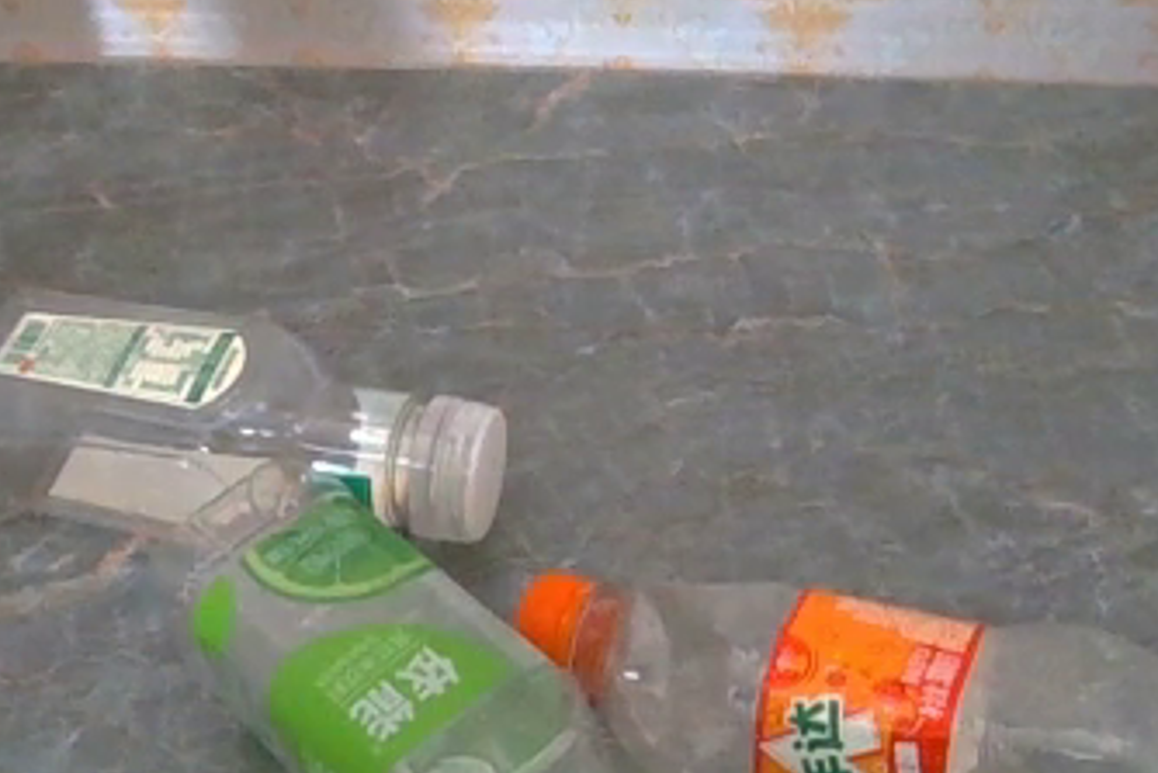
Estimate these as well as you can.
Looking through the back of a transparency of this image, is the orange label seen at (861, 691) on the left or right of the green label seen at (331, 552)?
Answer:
left
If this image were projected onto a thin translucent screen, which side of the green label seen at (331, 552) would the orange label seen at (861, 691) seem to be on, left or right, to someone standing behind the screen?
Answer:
left
